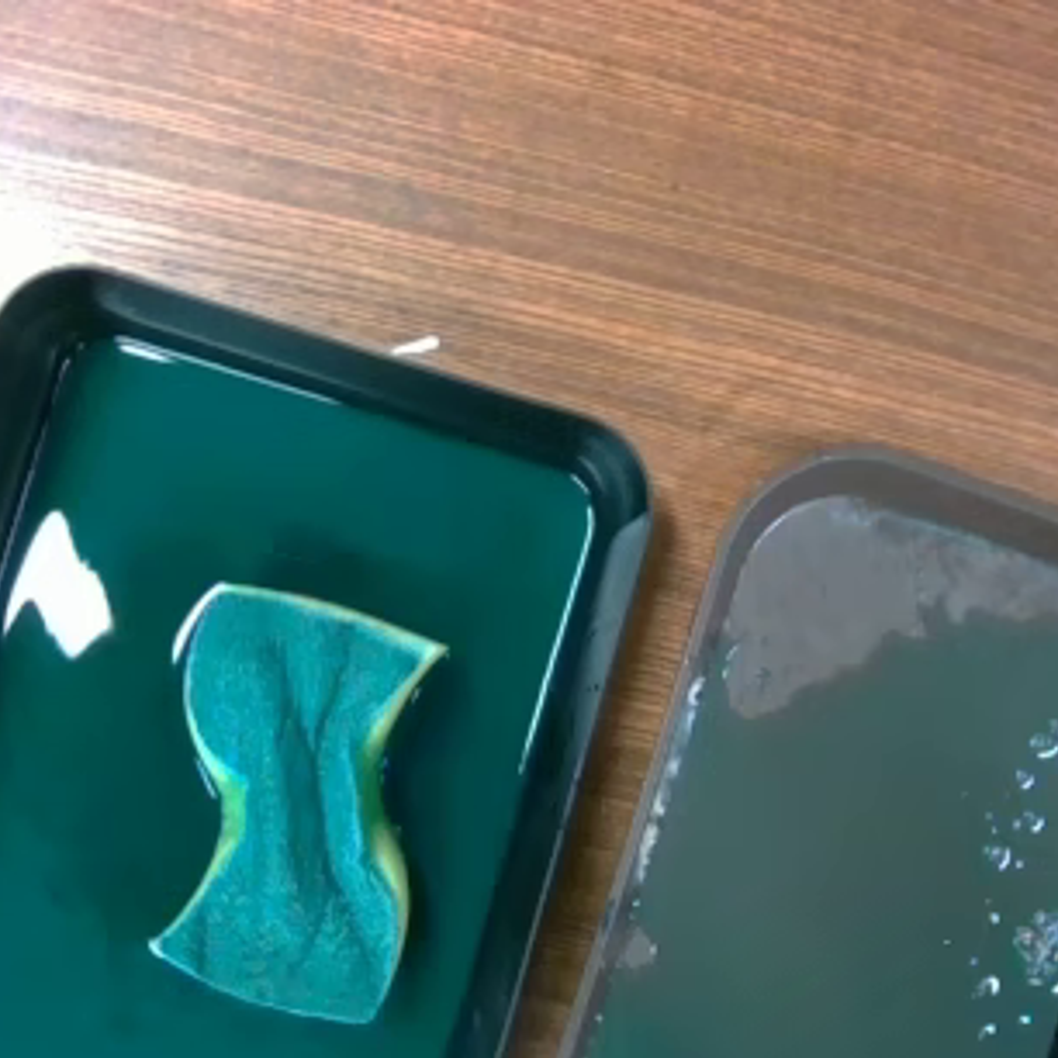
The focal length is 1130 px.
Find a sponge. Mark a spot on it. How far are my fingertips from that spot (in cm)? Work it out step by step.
Where the fingertips would meet: at (488, 1021), depth: about 9.5 cm
Sponge: at (292, 928), depth: about 31.0 cm
Ahead = object depth - fingertip depth = 31.0 - 9.5 = 21.5 cm
Right of the fingertips: about -5.6 cm
Down from the fingertips: about 5.0 cm
Straight-line distance = sqrt(ahead^2 + right^2 + down^2) = sqrt(21.5^2 + (-5.6)^2 + 5.0^2) = 22.8 cm
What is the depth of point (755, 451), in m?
0.357
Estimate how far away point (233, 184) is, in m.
0.343
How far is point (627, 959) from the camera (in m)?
0.349
